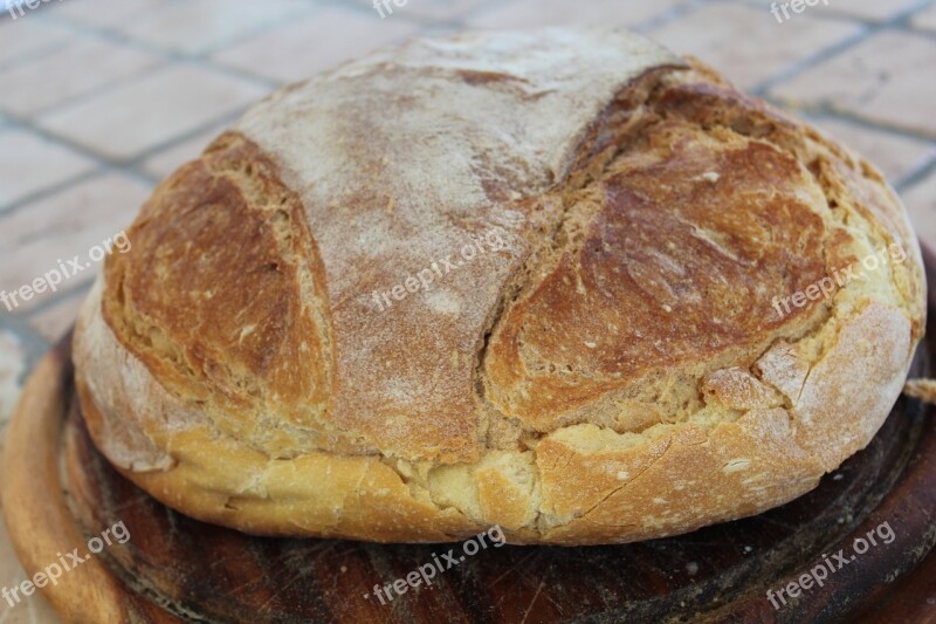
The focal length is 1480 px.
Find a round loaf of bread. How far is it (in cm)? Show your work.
Pixel: (501, 303)
Edges: (80, 333), (922, 274)
Apparent size = √((922 - 80)² + (333 - 274)²) = 844 px
Real size ≈ 27.0 cm
Distance from the camera = focal length · real size / apparent size = 1480 · 27.0 / 844 = 47.3 cm
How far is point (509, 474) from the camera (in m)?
0.459
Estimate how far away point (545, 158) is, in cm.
48.6
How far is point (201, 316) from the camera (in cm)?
48.6
